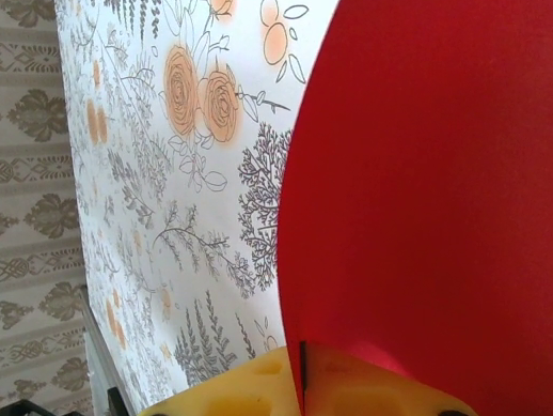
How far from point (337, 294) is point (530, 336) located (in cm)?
4.2

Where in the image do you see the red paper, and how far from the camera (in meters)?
(465,185), 0.076 meters

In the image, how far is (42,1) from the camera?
20.45 inches

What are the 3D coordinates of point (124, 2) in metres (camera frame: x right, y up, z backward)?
(-0.087, 0.117, -0.240)

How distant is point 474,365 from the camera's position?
3.18 inches

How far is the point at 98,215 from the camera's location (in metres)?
0.411

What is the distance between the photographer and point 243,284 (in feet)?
0.540

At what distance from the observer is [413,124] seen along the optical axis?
0.080 meters

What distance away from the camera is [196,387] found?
2.82 inches

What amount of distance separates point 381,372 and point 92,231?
1.446ft

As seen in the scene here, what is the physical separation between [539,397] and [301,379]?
0.043 m

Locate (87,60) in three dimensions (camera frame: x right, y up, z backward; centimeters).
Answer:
(-15.6, 12.2, -34.9)

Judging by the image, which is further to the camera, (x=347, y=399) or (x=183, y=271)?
(x=183, y=271)

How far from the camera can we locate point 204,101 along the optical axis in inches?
6.67

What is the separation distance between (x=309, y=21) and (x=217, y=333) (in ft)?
0.469

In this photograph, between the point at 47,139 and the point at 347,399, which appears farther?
the point at 47,139

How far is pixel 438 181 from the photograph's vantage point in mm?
80

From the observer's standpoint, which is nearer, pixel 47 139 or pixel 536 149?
pixel 536 149
